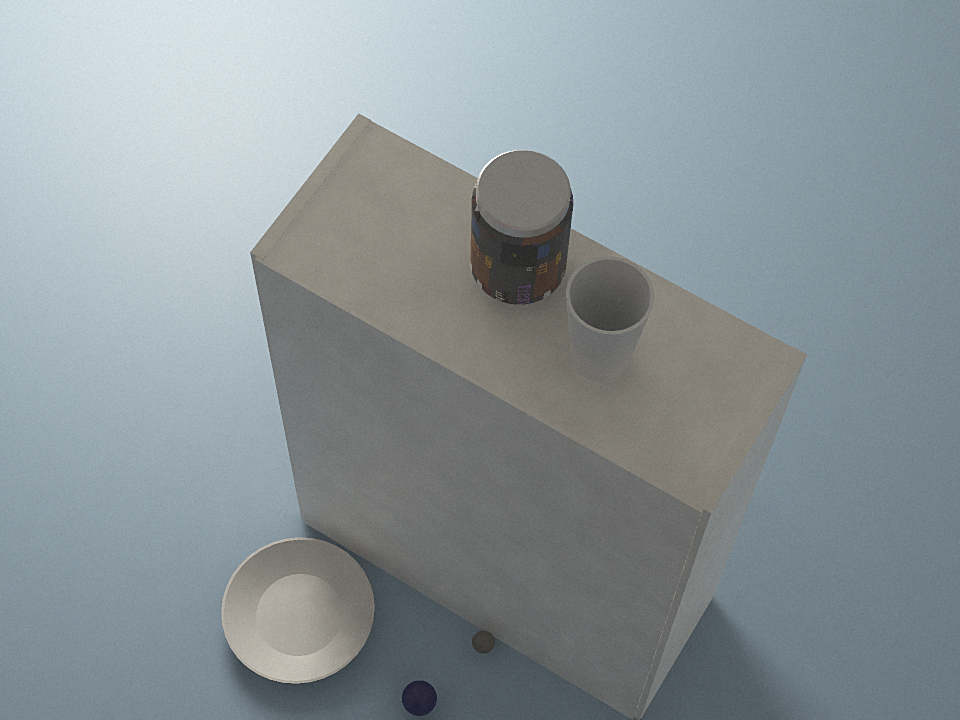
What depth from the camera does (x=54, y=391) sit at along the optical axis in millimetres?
2282

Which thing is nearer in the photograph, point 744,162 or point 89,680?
point 89,680

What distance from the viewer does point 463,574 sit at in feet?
6.657

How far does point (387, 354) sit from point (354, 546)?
0.578 m

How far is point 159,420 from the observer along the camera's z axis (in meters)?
2.267

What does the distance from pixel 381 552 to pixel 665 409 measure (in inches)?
25.22

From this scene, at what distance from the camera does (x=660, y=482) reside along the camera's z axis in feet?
5.089

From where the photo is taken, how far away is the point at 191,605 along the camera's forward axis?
85.18 inches

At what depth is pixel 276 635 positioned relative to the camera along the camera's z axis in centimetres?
214.5

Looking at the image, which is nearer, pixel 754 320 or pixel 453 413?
pixel 453 413

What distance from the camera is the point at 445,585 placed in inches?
82.60

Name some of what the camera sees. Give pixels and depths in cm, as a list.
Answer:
- ball (483,642): 212.3 cm

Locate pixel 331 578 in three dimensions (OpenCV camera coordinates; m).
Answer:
(-0.174, 0.255, 2.173)

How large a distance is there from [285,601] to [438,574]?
20.3 cm

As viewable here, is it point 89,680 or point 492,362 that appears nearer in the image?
point 492,362

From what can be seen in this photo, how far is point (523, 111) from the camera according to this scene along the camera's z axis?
2475 mm

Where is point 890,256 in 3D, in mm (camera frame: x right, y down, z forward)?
(527, -133, 2385)

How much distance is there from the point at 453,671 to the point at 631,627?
338 millimetres
